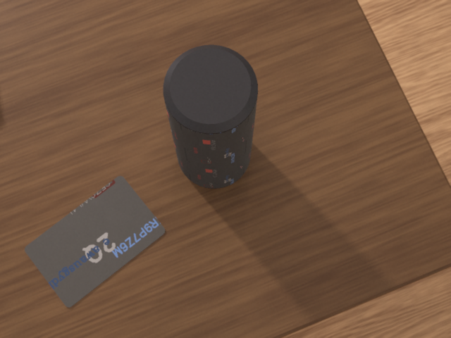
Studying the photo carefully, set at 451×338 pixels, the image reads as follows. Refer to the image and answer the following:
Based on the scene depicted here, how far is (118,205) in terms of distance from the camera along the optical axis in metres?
0.529

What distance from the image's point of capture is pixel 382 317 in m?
1.221

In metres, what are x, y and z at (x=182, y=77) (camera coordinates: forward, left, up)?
(0.412, 0.024, 0.051)

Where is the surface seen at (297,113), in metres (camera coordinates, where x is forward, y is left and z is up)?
(0.548, -0.053, 0.041)

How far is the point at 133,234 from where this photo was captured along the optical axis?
20.60 inches

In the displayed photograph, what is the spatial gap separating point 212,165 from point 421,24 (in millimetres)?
999

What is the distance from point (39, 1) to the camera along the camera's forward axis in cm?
57.3

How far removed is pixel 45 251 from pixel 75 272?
2.6 centimetres

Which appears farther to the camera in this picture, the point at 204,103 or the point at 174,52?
the point at 174,52

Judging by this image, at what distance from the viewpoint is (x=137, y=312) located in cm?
51.0

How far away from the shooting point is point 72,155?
54.0 cm

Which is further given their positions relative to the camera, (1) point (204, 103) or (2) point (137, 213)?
(2) point (137, 213)

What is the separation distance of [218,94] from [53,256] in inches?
7.49

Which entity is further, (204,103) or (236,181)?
(236,181)

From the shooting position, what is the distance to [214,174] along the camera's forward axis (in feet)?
1.610

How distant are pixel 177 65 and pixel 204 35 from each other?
158 millimetres

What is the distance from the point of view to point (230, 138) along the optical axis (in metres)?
0.424
